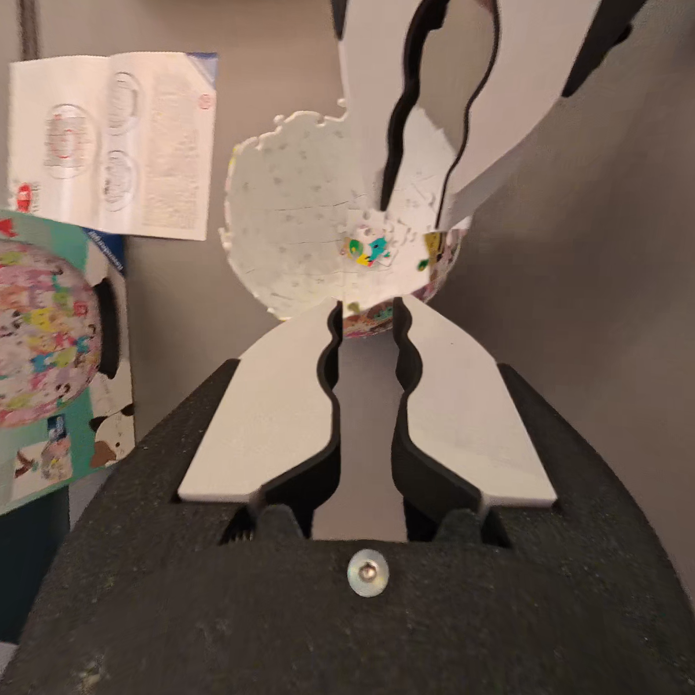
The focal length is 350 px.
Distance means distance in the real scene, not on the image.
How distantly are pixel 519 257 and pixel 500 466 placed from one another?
205 millimetres

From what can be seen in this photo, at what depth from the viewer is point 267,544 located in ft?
0.18

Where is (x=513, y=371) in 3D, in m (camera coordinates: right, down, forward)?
(0.044, 0.006, 0.090)

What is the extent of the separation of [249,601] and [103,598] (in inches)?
0.86

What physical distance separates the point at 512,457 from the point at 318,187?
0.20 m

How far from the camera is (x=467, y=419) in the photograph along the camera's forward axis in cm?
7.8

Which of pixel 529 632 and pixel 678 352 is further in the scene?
pixel 678 352

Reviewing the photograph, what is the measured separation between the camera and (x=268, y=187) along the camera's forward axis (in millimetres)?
201

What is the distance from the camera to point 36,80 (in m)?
0.32

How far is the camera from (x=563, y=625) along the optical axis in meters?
0.04

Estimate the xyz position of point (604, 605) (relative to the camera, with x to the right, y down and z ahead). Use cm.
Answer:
(3.6, 3.6, 4.9)

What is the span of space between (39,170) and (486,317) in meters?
0.41

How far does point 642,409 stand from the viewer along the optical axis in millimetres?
221

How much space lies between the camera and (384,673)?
0.04 m

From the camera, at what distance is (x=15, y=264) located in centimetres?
24.2

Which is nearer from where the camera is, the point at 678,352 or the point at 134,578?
the point at 134,578

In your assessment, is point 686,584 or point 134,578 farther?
point 686,584

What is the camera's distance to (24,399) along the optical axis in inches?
9.82

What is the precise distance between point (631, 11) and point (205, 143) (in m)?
0.29

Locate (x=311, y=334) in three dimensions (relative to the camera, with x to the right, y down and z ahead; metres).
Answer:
(-0.010, -0.004, 0.106)

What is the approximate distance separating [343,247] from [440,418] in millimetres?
194
